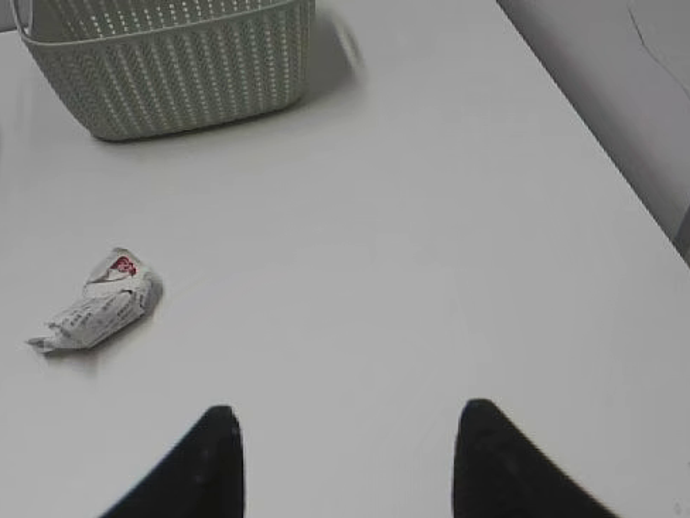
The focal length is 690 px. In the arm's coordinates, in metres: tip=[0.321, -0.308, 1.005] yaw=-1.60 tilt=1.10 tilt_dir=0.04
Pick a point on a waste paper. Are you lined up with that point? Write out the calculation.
Waste paper: pixel (94, 304)
Going straight down, the gripper lands: below the picture
Offset right in the picture ≈ -0.159 m
Offset up in the picture ≈ 0.188 m
Picture right, in the arm's axes = (cos(yaw), sin(yaw)) = (cos(-1.60), sin(-1.60)) = (-0.029, -1.000)
Picture up, in the arm's axes = (-sin(yaw), cos(yaw)) = (1.000, -0.029)
Move = offset right × picture right + offset up × picture up = -0.159 × (-0.029, -1.000) + 0.188 × (1.000, -0.029) = (0.193, 0.154) m
Goal = tip + move = (0.321, -0.308) + (0.193, 0.154) = (0.514, -0.154) m
Distance to move = √(0.193² + 0.154²) = 0.247 m
Lined up (within 0.02 m)? 0.247 ≥ 0.02, so no
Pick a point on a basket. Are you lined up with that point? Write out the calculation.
Basket: pixel (171, 64)
Going straight down, the gripper lands: below the picture
Offset right in the picture ≈ -0.127 m
Offset up in the picture ≈ 0.352 m
Picture right, in the arm's axes = (cos(yaw), sin(yaw)) = (cos(-1.60), sin(-1.60)) = (-0.029, -1.000)
Picture up, in the arm's axes = (-sin(yaw), cos(yaw)) = (1.000, -0.029)
Move = offset right × picture right + offset up × picture up = -0.127 × (-0.029, -1.000) + 0.352 × (1.000, -0.029) = (0.356, 0.117) m
Goal = tip + move = (0.321, -0.308) + (0.356, 0.117) = (0.677, -0.191) m
Distance to move = √(0.356² + 0.117²) = 0.375 m
Lined up (within 0.02 m)? 0.375 ≥ 0.02, so no
